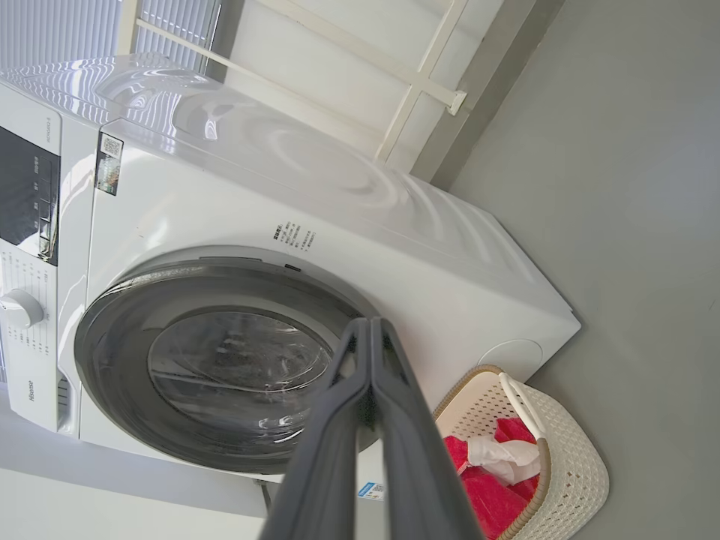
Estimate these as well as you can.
Operator: What distance separates the washing machine seen at column 328, row 196 from the camera (inches)? No need to be exact.
Robot: 19
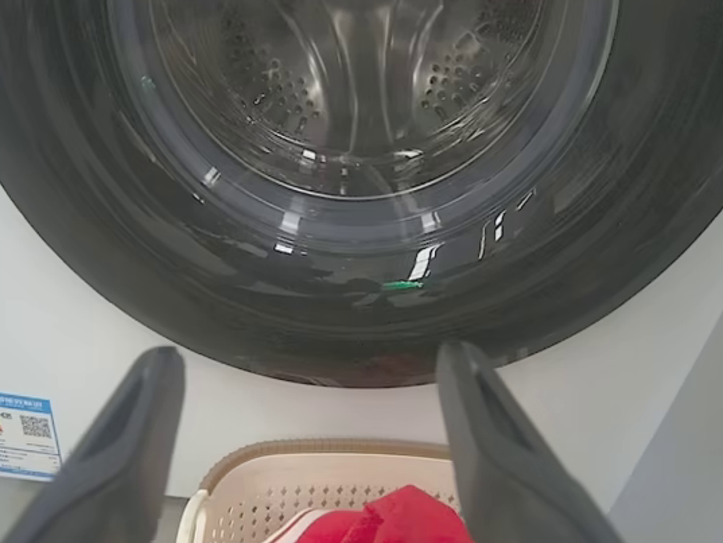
Operator: What distance separates the spot at pixel column 388, row 301 from the camera (inches)? No need to be exact.
Robot: 18
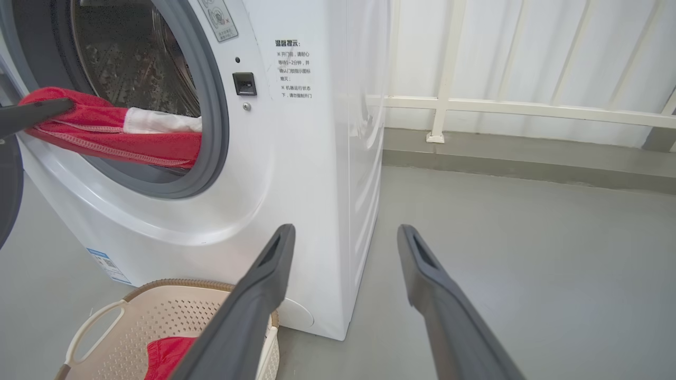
Operator: What distance separates the white railing seen at column 528, row 108 from the camera (inches)? No need to be exact.
Robot: 35
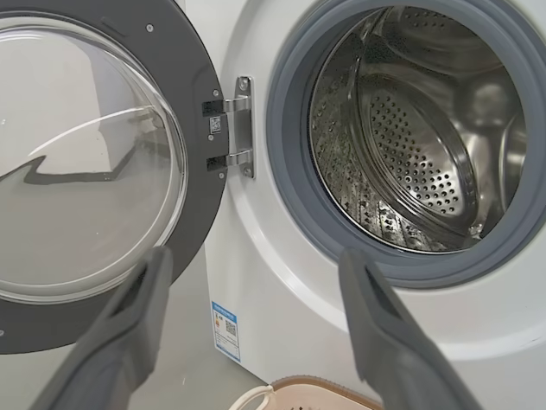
Operator: What distance separates the spot at pixel column 292, row 312 from the camera (inches)? No need to be exact.
Robot: 24
